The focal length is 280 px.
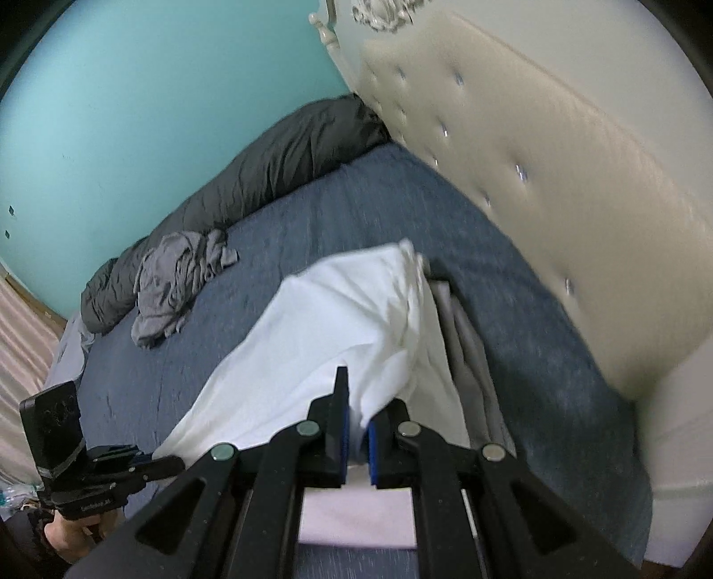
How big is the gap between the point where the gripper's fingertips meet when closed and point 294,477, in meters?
0.074

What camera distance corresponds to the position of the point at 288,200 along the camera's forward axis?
2.638ft

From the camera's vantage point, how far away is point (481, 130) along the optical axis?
0.849ft

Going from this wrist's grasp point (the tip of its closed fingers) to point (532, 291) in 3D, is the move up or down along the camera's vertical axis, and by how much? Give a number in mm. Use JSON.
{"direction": "up", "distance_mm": 51}

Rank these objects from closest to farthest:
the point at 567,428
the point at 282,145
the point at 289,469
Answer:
the point at 289,469
the point at 567,428
the point at 282,145

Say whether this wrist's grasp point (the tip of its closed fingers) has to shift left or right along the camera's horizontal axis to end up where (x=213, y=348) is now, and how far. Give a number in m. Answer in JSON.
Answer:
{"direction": "left", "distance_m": 0.330}

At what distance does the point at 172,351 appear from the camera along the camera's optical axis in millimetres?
645

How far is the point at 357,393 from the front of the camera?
9.8 cm

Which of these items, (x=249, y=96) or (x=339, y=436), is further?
(x=249, y=96)

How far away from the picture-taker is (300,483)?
0.063 meters

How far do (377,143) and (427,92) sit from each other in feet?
1.315

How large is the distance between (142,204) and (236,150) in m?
0.578

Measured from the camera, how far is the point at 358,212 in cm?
59.3

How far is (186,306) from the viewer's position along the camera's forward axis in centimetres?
73.3

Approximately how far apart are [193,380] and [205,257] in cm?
42.6

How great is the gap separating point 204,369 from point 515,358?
599 millimetres

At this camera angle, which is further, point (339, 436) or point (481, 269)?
point (481, 269)

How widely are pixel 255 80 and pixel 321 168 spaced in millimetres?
559

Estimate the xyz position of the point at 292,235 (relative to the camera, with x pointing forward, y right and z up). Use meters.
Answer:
(0.677, -0.160, 0.174)

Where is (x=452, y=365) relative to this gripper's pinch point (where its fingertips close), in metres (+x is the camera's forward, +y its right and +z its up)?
(0.124, 0.095, -0.025)

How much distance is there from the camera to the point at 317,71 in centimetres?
78.3

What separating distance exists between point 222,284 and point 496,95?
75.8cm

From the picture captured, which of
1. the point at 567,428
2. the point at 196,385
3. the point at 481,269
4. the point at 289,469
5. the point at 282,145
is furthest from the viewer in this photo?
the point at 282,145

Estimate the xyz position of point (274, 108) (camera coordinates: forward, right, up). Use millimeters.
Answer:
(877, -331, 802)

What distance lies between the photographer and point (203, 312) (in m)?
0.678

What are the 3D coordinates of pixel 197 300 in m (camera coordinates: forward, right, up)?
(0.734, -0.480, 0.006)

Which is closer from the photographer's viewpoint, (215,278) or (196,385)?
(196,385)
